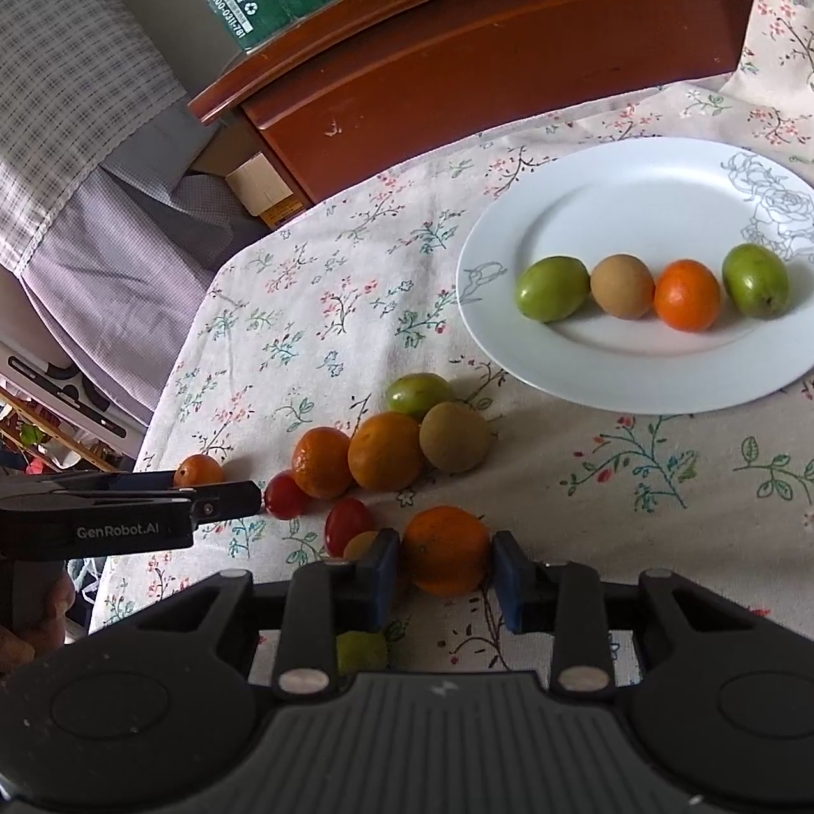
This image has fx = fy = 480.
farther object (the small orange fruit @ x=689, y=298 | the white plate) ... the white plate
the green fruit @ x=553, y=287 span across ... 3.3cm
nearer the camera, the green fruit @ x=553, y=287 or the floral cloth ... the floral cloth
